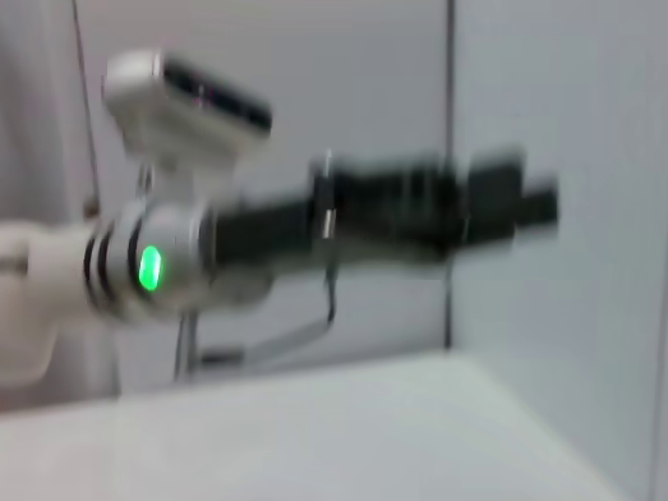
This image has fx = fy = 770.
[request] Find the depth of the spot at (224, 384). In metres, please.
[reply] It's roughly 0.891 m from the lens.
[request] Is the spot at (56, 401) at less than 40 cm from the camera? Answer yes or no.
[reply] No
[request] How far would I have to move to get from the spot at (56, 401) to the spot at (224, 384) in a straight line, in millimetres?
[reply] My estimate is 178 mm.
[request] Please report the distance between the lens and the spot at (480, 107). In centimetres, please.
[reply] Close to 83.5 cm.
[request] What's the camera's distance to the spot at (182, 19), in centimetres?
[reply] 83.2 cm, roughly.
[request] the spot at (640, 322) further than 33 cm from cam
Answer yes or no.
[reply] Yes
